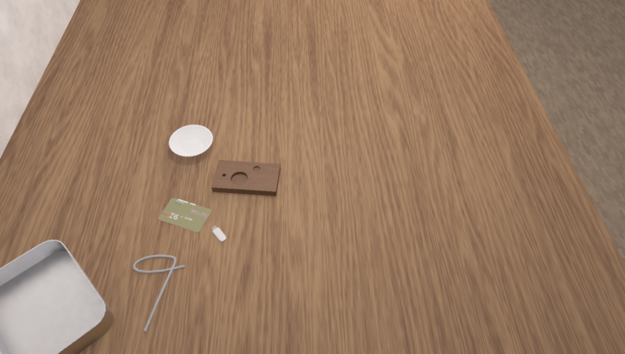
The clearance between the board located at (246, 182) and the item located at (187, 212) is 1.5 inches.
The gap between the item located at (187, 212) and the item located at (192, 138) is 3.5 inches.
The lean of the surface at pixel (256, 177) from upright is 90 deg.
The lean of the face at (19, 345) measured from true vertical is 90 deg.
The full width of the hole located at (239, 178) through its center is 1.3 inches.
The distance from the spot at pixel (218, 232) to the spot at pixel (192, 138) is 9.9 inches.
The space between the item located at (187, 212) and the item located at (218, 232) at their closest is 0.7 inches.
